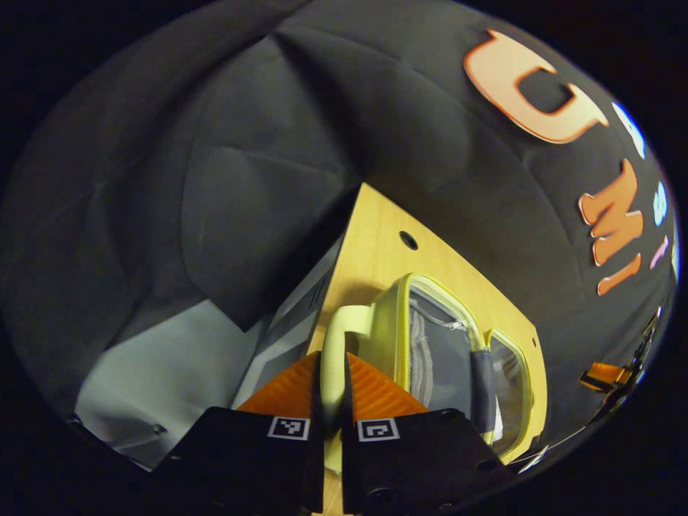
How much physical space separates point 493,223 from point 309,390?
62.2 cm

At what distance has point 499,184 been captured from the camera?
0.43 meters

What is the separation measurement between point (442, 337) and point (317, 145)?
50.7 cm

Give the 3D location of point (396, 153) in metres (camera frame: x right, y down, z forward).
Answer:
(0.122, -0.274, 0.467)

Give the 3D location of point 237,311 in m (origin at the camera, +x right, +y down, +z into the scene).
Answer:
(-0.386, 0.219, 0.750)

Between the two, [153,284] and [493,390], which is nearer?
[493,390]

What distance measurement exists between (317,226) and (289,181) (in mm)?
182

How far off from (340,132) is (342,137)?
0.02 meters

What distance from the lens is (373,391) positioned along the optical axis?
92 millimetres

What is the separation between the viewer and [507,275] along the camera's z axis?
633mm

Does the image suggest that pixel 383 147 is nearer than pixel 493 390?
No

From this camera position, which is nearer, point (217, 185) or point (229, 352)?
point (217, 185)

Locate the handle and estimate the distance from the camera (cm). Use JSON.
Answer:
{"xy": [332, 358], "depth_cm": 11.7}

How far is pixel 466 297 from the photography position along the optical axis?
51.8cm

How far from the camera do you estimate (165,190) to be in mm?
375

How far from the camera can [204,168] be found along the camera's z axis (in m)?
0.40

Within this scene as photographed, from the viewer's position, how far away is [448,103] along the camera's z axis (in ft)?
1.07

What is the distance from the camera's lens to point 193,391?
1.785 ft
